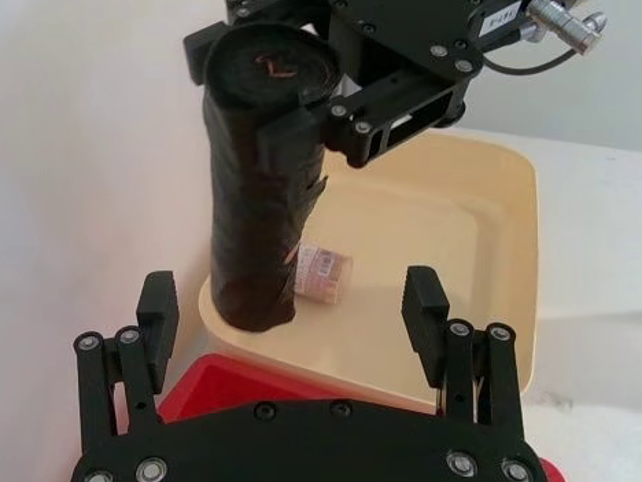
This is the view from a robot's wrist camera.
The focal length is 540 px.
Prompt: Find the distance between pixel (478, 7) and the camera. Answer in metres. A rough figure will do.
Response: around 0.19 m

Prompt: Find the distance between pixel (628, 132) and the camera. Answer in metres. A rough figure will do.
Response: around 0.87 m

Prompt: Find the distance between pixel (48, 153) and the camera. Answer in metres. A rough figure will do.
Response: around 0.27 m

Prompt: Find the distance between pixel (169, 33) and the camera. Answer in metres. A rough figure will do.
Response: around 0.38 m

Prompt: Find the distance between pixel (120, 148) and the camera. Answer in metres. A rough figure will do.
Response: around 0.34 m

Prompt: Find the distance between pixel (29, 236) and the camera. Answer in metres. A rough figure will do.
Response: around 0.27 m

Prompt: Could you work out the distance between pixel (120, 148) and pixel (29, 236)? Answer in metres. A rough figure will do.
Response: around 0.09 m

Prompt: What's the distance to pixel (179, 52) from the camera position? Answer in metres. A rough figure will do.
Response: around 0.39 m

